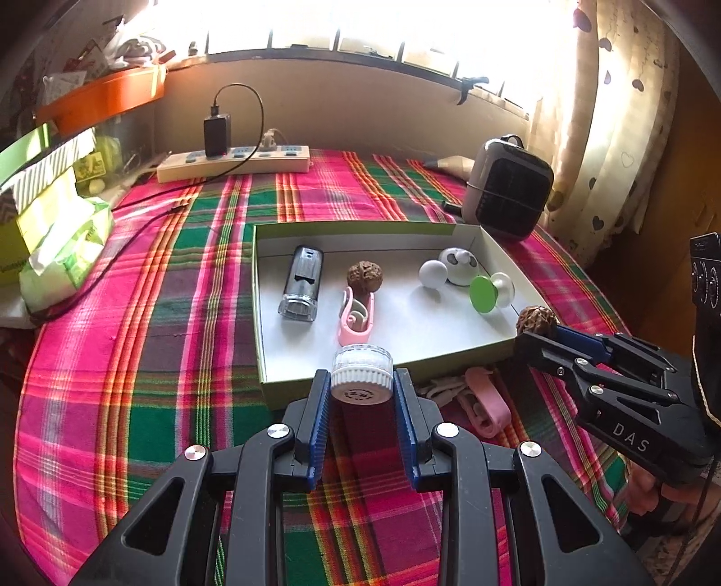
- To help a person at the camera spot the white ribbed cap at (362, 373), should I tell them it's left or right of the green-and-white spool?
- left
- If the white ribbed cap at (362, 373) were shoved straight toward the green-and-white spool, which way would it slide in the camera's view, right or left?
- right
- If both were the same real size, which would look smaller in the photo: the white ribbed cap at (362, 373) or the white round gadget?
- the white round gadget
